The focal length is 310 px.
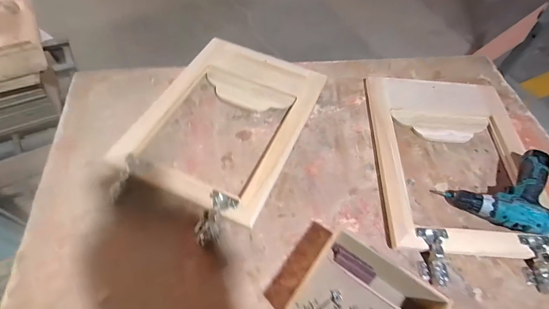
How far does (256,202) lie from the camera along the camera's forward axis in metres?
0.62

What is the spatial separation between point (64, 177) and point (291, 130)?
504 mm

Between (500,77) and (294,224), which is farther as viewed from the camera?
(500,77)

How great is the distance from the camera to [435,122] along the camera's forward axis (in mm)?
783

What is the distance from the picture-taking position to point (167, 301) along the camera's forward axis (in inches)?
20.96

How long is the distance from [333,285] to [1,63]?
141.3 cm

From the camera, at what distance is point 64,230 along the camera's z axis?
1.920 ft

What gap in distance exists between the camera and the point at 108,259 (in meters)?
0.56

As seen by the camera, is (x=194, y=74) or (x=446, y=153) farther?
(x=194, y=74)

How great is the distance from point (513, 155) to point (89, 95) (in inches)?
41.39

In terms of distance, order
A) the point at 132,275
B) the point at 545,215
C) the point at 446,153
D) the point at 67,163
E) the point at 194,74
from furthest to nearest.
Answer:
the point at 194,74 → the point at 446,153 → the point at 67,163 → the point at 545,215 → the point at 132,275

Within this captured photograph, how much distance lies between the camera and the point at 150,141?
2.303 ft

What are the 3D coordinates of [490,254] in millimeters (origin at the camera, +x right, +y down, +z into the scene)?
(441, 204, 626)

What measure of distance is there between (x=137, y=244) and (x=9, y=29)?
3.987 feet

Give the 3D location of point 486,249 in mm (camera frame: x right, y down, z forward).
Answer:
(433, 193, 625)

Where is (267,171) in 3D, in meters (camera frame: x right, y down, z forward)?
(-0.016, 0.036, 0.661)

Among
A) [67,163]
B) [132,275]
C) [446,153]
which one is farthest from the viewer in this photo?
[446,153]

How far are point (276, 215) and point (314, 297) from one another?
0.17 metres

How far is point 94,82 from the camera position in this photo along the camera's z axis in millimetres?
789

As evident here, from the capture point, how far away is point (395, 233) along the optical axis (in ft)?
2.04

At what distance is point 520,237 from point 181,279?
0.68m

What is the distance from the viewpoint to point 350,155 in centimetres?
73.2

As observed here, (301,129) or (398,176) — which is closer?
(398,176)
